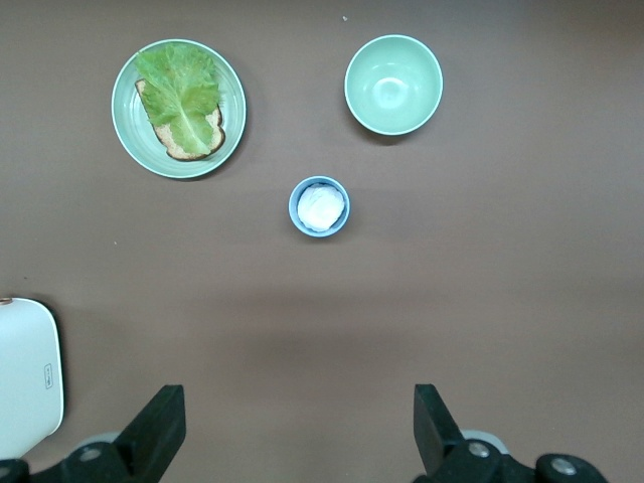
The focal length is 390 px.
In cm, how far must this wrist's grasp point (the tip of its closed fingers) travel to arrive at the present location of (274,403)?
52.6

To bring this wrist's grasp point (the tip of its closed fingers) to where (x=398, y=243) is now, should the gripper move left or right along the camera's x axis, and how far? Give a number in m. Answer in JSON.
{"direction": "right", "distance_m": 0.126}

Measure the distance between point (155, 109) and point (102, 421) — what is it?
0.521 metres

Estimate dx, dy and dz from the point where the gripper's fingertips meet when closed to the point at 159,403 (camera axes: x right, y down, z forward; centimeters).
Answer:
(-4.6, -0.9, -3.2)

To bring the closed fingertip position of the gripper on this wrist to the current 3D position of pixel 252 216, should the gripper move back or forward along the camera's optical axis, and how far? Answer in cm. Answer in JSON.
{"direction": "forward", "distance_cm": 44.7}

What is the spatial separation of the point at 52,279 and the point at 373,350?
0.534 m

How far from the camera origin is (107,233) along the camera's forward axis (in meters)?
0.618

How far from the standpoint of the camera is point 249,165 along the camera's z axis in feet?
1.977

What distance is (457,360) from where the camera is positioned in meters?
0.633

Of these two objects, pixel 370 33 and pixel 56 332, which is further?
pixel 56 332

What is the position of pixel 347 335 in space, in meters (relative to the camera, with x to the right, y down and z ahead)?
(0.036, 0.145, 0.631)

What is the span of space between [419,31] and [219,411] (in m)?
0.678

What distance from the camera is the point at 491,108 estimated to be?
587 millimetres

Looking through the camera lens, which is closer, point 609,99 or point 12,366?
point 12,366

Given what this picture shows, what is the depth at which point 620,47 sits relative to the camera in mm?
575

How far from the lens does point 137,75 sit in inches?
22.48

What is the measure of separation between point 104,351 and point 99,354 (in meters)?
0.010

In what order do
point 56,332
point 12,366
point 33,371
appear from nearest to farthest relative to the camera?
point 12,366 → point 33,371 → point 56,332

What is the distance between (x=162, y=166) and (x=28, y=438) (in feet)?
1.452

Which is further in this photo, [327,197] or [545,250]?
[545,250]

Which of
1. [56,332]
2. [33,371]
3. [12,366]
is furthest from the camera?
[56,332]

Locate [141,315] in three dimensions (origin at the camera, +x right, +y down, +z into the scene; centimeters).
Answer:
(-29.9, 11.3, 63.2)

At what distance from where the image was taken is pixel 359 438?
0.651 meters

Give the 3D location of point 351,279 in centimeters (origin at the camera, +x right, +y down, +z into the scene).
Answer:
(4.2, 5.3, 62.0)

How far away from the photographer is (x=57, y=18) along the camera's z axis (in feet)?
1.907

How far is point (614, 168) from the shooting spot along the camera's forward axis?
59.5 centimetres

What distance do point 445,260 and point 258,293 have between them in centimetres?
30.2
